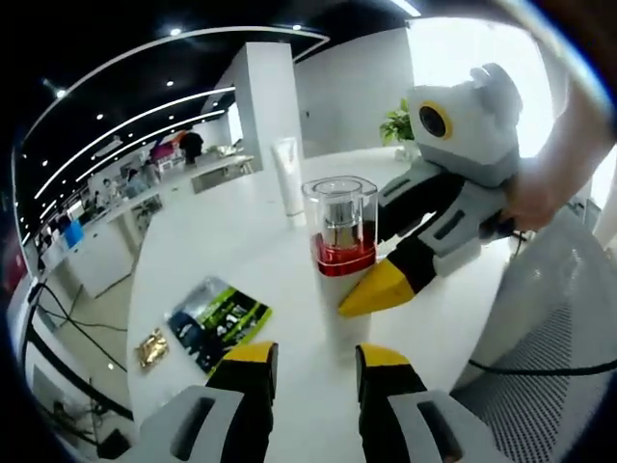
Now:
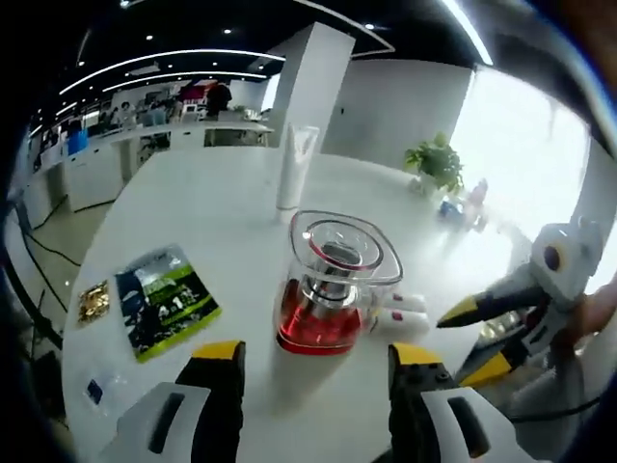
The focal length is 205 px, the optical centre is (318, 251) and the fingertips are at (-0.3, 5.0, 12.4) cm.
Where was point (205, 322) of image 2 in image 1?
[261, 324]
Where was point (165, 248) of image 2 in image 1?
[203, 282]
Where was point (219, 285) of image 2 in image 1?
[262, 291]
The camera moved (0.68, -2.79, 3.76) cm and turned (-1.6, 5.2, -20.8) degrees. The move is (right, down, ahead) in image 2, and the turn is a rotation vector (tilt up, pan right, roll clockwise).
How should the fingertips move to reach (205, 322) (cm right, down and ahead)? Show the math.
Same point in image 1: (261, 324)
Lens distortion: too large to triangulate
Depth ~ 18.6 cm
Right of the camera ~ -12.1 cm
Down from the camera ~ 7.6 cm
Offset = (right, down, depth) - fingertips = (-12.1, 7.6, 18.6) - (-0.3, 5.0, 12.4) = (-11.8, 2.6, 6.2) cm
Would closing now pinch that exact spot? no
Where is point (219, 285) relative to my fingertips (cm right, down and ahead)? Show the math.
Same point in image 1: (262, 291)
Lens distortion: too large to triangulate
Depth ~ 23.1 cm
Right of the camera ~ -12.3 cm
Down from the camera ~ 4.2 cm
Offset = (right, down, depth) - fingertips = (-12.3, 4.2, 23.1) - (-0.3, 5.0, 12.4) = (-12.0, -0.8, 10.7) cm
Would closing now pinch that exact spot? no
